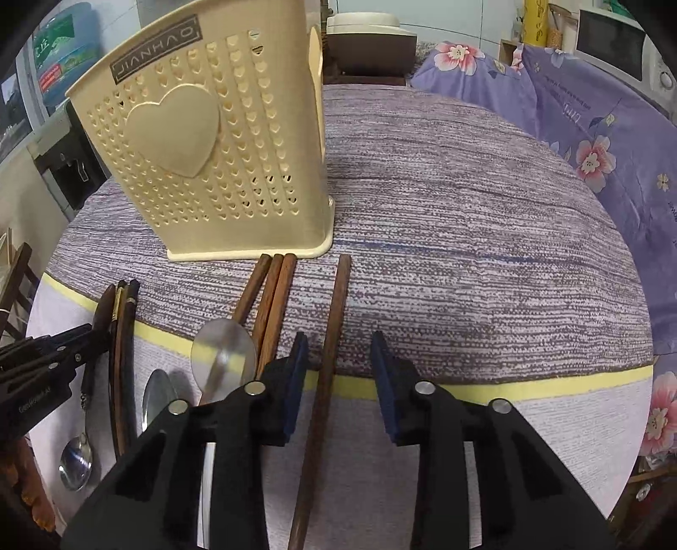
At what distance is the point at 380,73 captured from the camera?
511 mm

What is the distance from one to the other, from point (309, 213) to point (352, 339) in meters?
0.072

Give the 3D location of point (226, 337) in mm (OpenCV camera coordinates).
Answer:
(-54, 31, 114)

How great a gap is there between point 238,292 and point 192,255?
55mm

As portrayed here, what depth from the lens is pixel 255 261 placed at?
0.167 m

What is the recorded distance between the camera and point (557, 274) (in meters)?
0.137

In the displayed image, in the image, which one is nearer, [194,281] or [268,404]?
[268,404]

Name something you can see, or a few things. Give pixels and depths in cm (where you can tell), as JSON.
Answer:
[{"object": "single brown chopstick", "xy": [326, 372], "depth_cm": 12.0}, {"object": "rice cooker", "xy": [363, 42]}, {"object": "cream perforated utensil holder", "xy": [211, 148], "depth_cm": 10.0}, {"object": "purple flowered cloth", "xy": [593, 126]}]

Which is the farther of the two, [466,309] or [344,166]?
[344,166]

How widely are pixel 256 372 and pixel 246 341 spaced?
0.017 metres

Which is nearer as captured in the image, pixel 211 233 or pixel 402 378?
pixel 402 378

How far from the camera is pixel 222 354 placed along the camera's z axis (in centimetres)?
11.0

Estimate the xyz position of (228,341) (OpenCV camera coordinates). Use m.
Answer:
(-0.053, 0.032, 0.113)

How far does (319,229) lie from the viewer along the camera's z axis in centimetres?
15.4

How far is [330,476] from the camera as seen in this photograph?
90 mm

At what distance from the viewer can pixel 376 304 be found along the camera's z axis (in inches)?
5.59

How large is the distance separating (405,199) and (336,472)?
0.610 ft

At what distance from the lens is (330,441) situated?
0.101 metres
